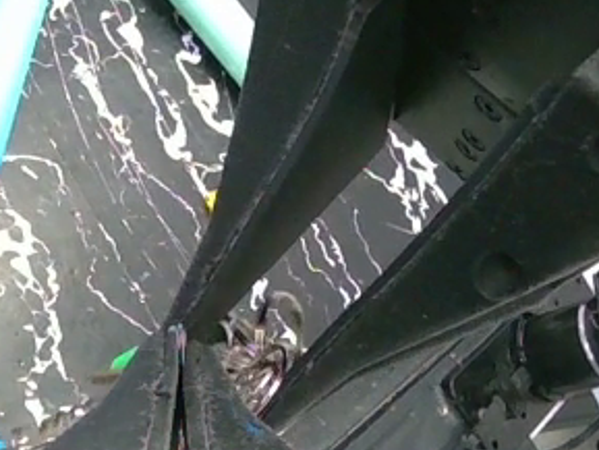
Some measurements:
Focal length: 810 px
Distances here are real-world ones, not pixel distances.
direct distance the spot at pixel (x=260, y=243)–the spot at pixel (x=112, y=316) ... 28.1 cm
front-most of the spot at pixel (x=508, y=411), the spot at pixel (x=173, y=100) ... the spot at pixel (x=173, y=100)
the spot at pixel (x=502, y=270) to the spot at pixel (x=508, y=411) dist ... 48.4 cm
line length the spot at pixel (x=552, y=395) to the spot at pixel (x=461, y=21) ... 51.6 cm
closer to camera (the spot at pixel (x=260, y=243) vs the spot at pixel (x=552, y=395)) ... the spot at pixel (x=260, y=243)
